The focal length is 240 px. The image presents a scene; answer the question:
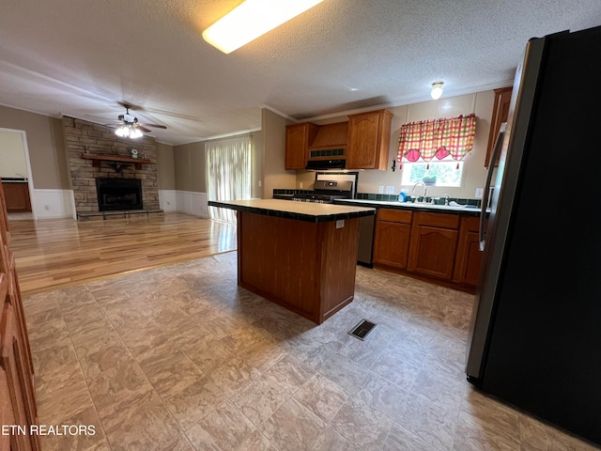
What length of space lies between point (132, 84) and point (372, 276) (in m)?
4.34

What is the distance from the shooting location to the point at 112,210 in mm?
6738

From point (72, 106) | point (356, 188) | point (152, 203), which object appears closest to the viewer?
point (356, 188)

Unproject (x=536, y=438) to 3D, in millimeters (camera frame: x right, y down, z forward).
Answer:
(1094, 985, 1098)

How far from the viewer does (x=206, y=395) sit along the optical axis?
1.25 m

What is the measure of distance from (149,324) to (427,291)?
2677 millimetres

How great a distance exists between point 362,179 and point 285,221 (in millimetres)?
2313

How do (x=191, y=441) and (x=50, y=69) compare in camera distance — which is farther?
(x=50, y=69)

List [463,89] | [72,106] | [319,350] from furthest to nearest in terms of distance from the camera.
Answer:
[72,106]
[463,89]
[319,350]

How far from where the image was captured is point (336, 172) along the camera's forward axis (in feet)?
13.7

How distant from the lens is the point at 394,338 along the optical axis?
5.84 ft

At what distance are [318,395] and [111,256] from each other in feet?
11.5

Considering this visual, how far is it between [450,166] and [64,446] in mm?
4080

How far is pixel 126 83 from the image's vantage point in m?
3.44

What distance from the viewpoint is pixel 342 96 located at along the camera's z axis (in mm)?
3398

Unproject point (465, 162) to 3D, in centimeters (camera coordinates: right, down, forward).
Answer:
(212, -81, 304)

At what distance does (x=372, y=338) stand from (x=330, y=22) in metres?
2.53

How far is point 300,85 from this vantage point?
3.15m

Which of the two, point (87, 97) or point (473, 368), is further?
point (87, 97)

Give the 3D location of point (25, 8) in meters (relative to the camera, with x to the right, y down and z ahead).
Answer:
(-2.35, -1.85, 2.03)

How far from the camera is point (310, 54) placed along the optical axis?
2422mm

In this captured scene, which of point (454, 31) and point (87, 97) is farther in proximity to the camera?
point (87, 97)

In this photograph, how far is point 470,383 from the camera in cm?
139
